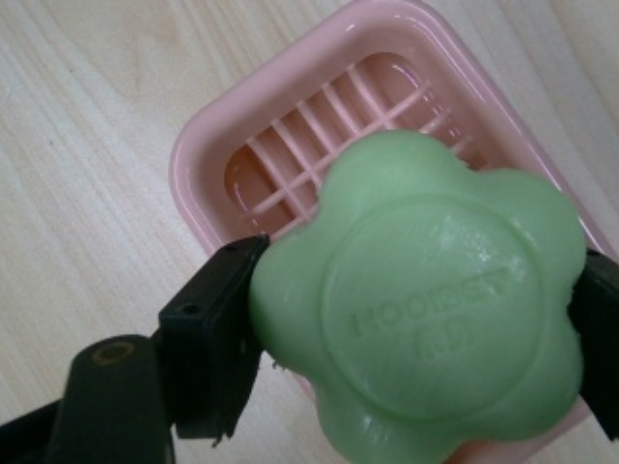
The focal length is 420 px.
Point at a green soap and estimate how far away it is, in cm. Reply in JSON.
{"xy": [411, 294], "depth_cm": 6.7}
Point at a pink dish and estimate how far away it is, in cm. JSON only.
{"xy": [380, 72], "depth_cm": 11.5}
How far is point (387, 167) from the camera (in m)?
0.069
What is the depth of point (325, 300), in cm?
6.8
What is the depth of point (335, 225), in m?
0.070
